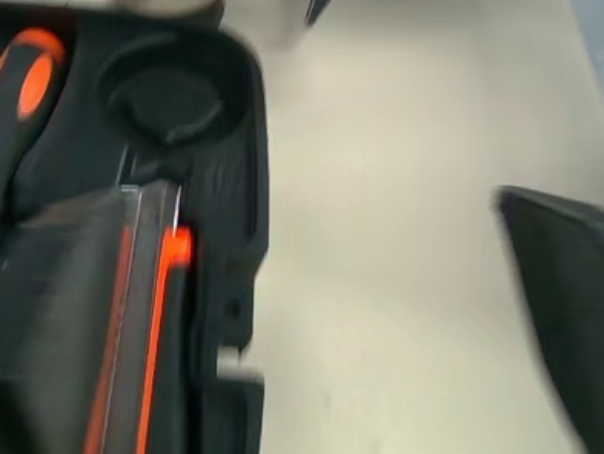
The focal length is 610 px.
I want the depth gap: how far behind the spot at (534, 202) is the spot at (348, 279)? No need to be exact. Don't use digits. five inches
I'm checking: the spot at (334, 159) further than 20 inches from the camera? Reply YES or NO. NO
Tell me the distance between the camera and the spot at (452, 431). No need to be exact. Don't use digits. eight inches
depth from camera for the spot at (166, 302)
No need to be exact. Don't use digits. seven inches
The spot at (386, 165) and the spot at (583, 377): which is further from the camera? the spot at (386, 165)
